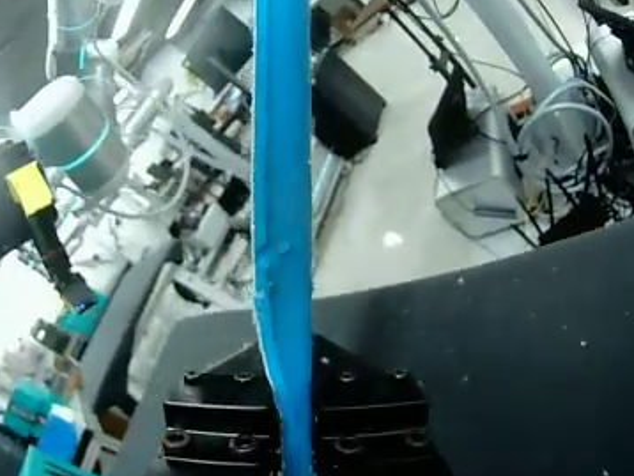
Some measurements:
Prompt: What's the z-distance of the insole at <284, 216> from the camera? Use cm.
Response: 7.4

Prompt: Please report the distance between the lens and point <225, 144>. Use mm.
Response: 2190

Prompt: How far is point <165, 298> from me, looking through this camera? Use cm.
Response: 124.6

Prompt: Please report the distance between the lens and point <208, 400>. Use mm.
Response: 78

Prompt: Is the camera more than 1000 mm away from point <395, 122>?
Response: Yes.

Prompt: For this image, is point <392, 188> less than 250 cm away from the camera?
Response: Yes.

